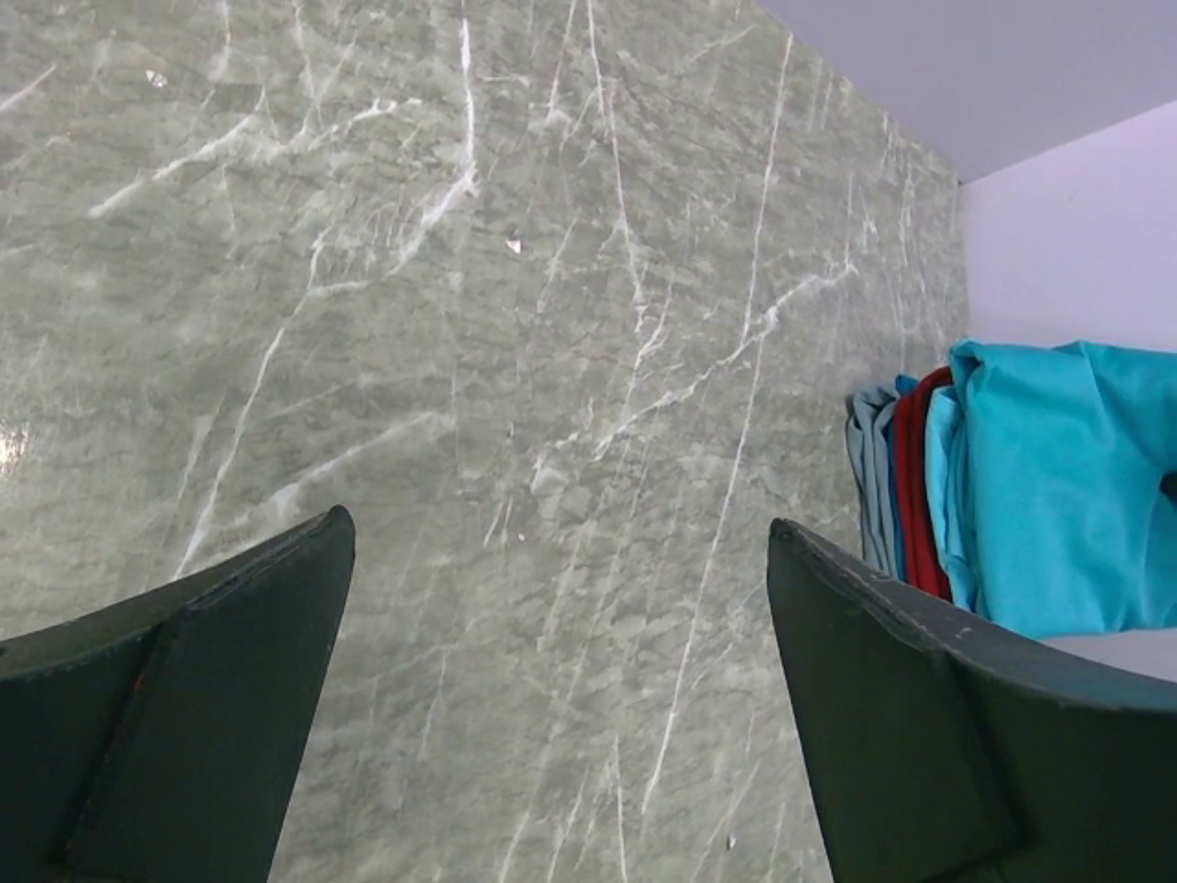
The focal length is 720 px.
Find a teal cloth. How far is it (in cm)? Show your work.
Pixel: (1069, 424)
Edge pixels: (1063, 348), (1063, 633)
Size in pixels = 633 - 348 = 285 px
Real size ≈ 20.2 cm
Distance from the camera = focal length * real size / size in pixels = 720 * 20.2 / 285 = 51.0 cm
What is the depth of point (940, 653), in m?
0.079
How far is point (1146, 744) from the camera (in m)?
0.048
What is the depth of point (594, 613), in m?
0.400
